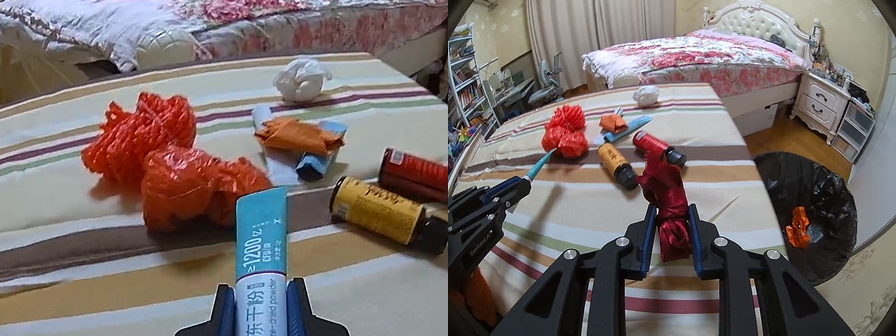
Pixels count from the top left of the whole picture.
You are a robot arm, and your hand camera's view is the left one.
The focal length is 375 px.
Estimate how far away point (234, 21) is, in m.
0.634
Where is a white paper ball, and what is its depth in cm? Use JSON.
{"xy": [304, 81], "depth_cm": 31.5}
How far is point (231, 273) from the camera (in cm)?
18.7
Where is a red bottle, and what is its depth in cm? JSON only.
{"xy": [428, 178], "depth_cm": 22.0}
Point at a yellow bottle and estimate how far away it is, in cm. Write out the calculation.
Position in the image: (389, 215)
Edges: (382, 237), (398, 195)
Apparent size = √((398 − 382)² + (237 − 195)²) = 45 px
Actual size ≈ 2.5 cm
Depth = focal length × actual size / apparent size = 375 × 2.5 / 45 = 20.8 cm
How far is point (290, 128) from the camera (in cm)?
24.5
